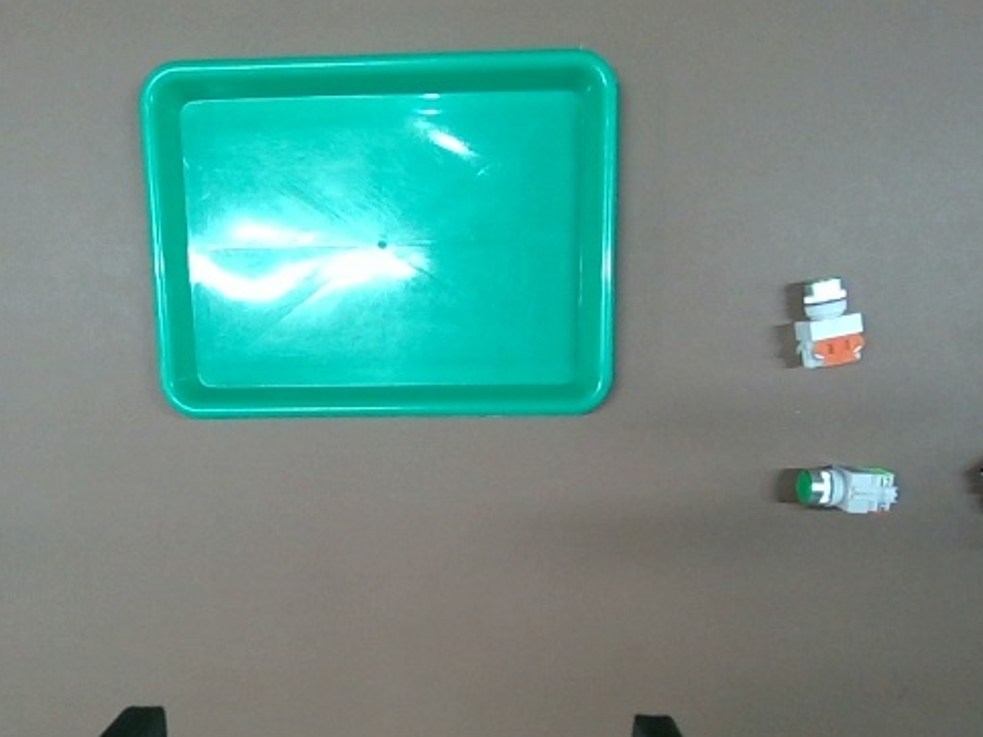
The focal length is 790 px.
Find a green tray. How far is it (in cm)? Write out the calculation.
Pixel: (383, 402)
Opposite edges: (150, 237), (614, 232)
Size in pixels = √((614 − 150)² + (237 − 232)²) = 464 px
True size ≈ 33.7 cm
Distance = focal length × true size / size in pixels = 790 × 33.7 / 464 = 57.4 cm
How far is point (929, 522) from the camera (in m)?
0.615
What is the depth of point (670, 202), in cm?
57.7
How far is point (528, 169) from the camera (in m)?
0.575
